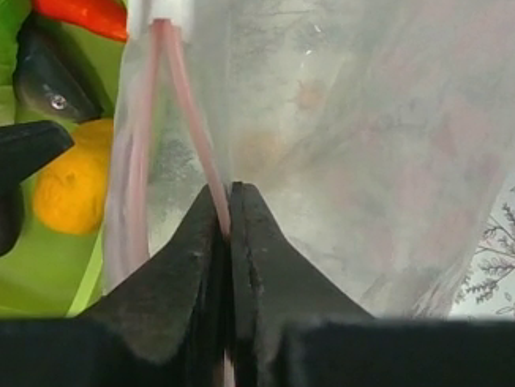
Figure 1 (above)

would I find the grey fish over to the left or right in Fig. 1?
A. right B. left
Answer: B
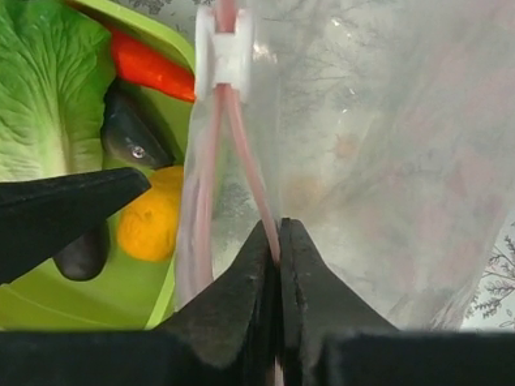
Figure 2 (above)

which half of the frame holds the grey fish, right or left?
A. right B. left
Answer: B
